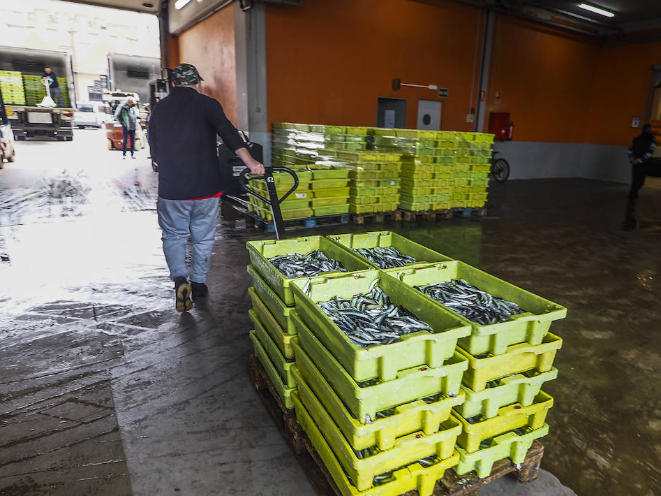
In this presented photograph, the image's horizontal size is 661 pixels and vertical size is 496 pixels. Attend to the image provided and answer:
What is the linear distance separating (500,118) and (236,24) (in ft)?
28.5

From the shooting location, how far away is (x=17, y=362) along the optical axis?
11.2ft

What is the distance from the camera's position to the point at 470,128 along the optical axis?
14123mm

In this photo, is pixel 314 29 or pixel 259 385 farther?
pixel 314 29

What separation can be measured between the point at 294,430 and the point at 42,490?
1242 mm

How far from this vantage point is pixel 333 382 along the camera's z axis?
1.94 metres

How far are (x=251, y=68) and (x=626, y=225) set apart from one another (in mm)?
8579

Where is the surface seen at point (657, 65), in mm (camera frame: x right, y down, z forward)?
(10925, -6077, 14762)

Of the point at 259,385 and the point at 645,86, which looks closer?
the point at 259,385

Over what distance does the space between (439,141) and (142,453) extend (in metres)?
7.12

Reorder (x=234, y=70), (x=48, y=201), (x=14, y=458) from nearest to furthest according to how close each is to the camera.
(x=14, y=458)
(x=48, y=201)
(x=234, y=70)

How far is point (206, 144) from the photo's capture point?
162 inches

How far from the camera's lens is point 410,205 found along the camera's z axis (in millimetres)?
8247

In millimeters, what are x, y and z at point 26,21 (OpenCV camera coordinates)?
(-26048, -19465, 40464)

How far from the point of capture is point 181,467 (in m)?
2.39

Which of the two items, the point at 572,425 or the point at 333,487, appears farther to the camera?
the point at 572,425

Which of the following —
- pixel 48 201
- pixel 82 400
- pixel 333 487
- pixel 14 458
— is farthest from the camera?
pixel 48 201

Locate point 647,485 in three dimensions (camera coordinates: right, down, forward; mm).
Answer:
(1674, 1254, 2290)

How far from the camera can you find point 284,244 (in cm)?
324

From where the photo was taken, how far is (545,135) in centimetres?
1617

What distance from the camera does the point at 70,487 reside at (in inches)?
89.1

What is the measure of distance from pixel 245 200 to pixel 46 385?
5891mm

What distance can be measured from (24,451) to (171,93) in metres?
2.94
